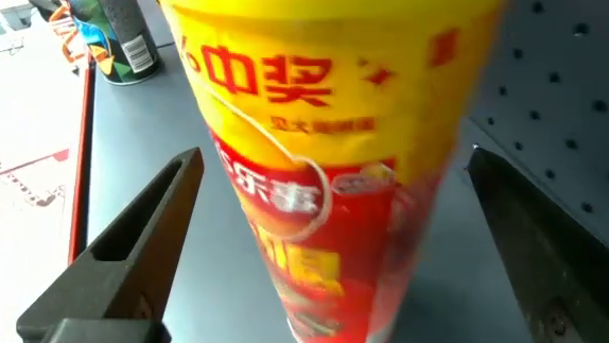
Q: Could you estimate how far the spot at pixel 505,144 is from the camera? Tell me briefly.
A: The depth is 0.229 meters.
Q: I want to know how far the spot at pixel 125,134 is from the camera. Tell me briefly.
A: That's 0.335 meters.
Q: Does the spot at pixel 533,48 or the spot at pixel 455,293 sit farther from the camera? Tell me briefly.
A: Looks like the spot at pixel 455,293.
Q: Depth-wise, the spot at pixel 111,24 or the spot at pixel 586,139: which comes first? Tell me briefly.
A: Looks like the spot at pixel 586,139.
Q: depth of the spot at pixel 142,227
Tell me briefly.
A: Somewhere near 0.088 meters.
